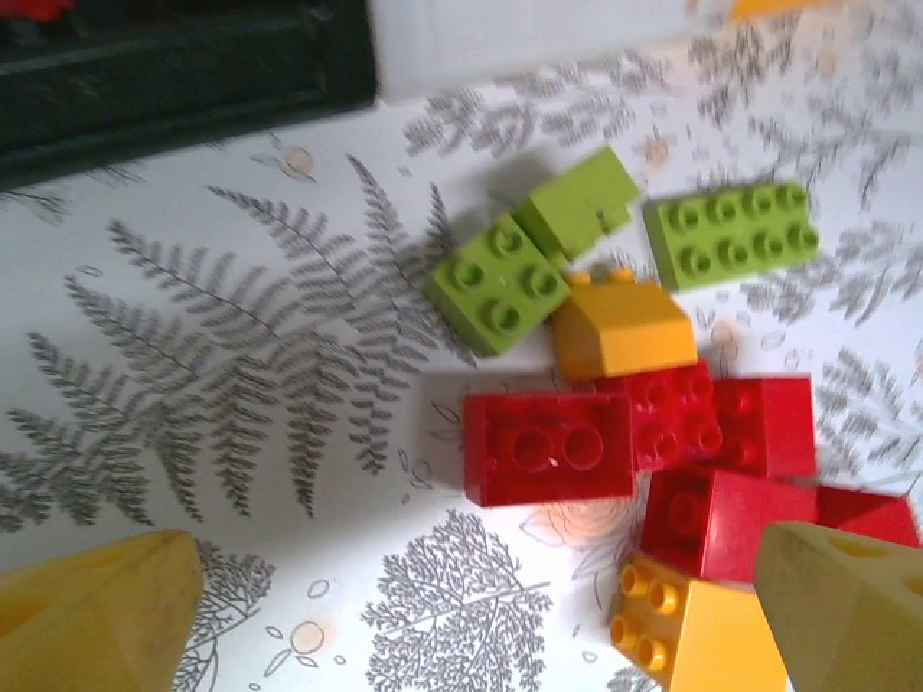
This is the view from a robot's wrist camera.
Input: gripper has to go right for the orange-yellow wedge located at (620, 325)? (Y/N)
Output: Y
Input: Say the move that gets the fingers lined up with the studded orange-yellow block located at (679, 635). Give it in m. Round it.
Output: Move 0.06 m right and 0.07 m down.
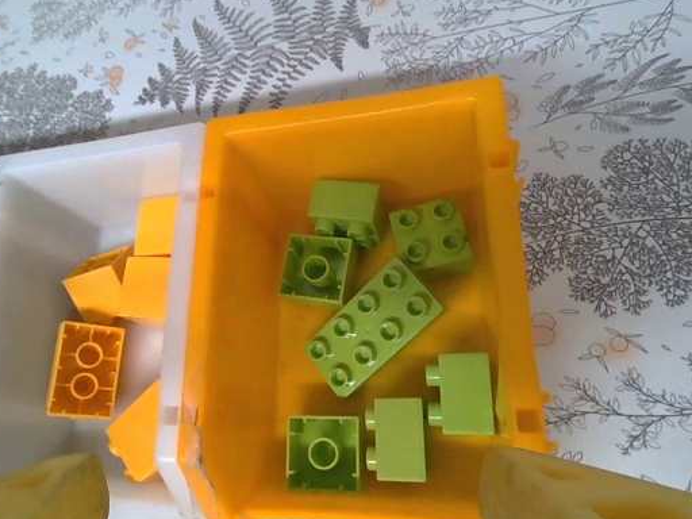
Input: gripper has to go right for the orange bin located at (235, 356)? (Y/N)
Output: N
